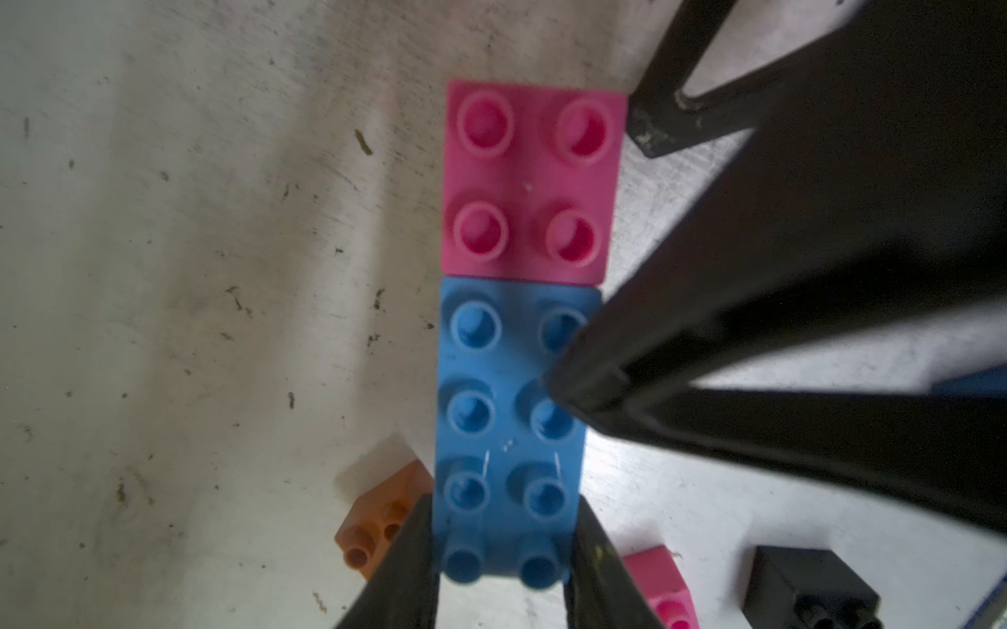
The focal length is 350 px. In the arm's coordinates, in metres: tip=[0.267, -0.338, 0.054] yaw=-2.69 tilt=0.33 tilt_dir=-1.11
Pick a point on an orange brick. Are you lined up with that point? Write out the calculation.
Orange brick: pixel (379, 512)
Where the gripper would land: (501, 512)
Gap right in the picture ≈ -0.042 m
Gap up in the picture ≈ -0.016 m
Picture right, in the arm's axes = (cos(yaw), sin(yaw)) = (cos(-2.69), sin(-2.69)) = (-0.900, -0.436)
Picture up, in the arm's axes = (-sin(yaw), cos(yaw)) = (0.436, -0.900)
Move = gap right × picture right + gap up × picture up = -0.042 × (-0.900, -0.436) + (-0.016) × (0.436, -0.900) = (0.031, 0.033) m
Goal = tip + move = (0.267, -0.338) + (0.031, 0.033) = (0.298, -0.305) m
Distance to move = √(0.031² + 0.033²) = 0.045 m
Lined up (within 0.02 m)? 0.045 ≥ 0.02, so no
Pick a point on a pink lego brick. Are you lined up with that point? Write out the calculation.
Pink lego brick: pixel (529, 228)
Where the gripper would land: (501, 512)
Gap right in the picture ≈ 0.005 m
Gap up in the picture ≈ 0.068 m
Picture right, in the arm's axes = (cos(yaw), sin(yaw)) = (cos(-2.69), sin(-2.69)) = (-0.900, -0.436)
Picture up, in the arm's axes = (-sin(yaw), cos(yaw)) = (0.436, -0.900)
Move = gap right × picture right + gap up × picture up = 0.005 × (-0.900, -0.436) + 0.068 × (0.436, -0.900) = (0.025, -0.063) m
Goal = tip + move = (0.267, -0.338) + (0.025, -0.063) = (0.292, -0.401) m
Distance to move = √(0.025² + (-0.063)²) = 0.068 m
Lined up (within 0.02 m)? 0.068 ≥ 0.02, so no
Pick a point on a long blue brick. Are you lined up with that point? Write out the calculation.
Long blue brick: pixel (509, 440)
Where the gripper would land: (501, 512)
Gap right in the picture ≈ 0.002 m
Gap up in the picture ≈ 0.027 m
Picture right, in the arm's axes = (cos(yaw), sin(yaw)) = (cos(-2.69), sin(-2.69)) = (-0.900, -0.436)
Picture up, in the arm's axes = (-sin(yaw), cos(yaw)) = (0.436, -0.900)
Move = gap right × picture right + gap up × picture up = 0.002 × (-0.900, -0.436) + 0.027 × (0.436, -0.900) = (0.010, -0.025) m
Goal = tip + move = (0.267, -0.338) + (0.010, -0.025) = (0.277, -0.363) m
Distance to move = √(0.010² + (-0.025)²) = 0.027 m
Lined up (within 0.02 m)? 0.027 ≥ 0.02, so no
